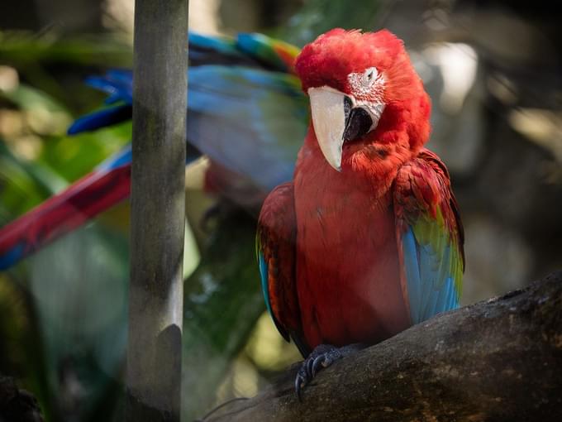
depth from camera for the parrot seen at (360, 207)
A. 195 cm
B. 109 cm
B. 109 cm
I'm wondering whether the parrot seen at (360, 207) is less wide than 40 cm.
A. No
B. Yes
B. Yes
